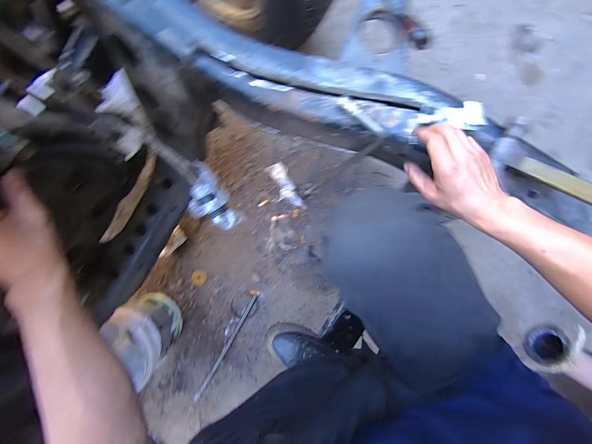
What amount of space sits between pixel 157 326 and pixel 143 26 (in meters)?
0.84

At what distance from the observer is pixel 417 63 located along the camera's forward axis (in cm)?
100.0

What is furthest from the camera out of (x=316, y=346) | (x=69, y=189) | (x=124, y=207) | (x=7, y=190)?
(x=124, y=207)

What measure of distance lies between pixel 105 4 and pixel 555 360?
1052 mm

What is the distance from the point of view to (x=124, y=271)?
0.65m

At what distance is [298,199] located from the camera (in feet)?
3.22

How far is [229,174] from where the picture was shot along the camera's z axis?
1000 millimetres

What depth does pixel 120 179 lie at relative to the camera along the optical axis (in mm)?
513

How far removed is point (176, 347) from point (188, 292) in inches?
9.20

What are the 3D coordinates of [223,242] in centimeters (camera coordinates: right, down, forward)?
(-29.1, 8.2, 100.1)

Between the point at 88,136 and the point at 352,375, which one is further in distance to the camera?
the point at 352,375

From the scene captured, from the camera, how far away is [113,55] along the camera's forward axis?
1.479ft

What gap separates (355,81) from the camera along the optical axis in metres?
0.43

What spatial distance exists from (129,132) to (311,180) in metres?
0.67

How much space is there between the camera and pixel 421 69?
100.8 centimetres

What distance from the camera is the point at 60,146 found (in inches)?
13.54

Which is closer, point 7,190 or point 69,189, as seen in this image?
point 7,190

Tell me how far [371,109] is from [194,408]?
129.2 centimetres

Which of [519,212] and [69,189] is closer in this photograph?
[519,212]

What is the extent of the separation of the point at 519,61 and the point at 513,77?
0.233ft

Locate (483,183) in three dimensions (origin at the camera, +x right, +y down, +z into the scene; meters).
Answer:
(0.250, -0.052, 0.331)

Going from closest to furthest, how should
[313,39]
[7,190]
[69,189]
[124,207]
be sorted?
[7,190], [69,189], [124,207], [313,39]

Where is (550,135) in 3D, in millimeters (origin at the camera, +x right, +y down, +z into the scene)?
(1030, -348, 1004)
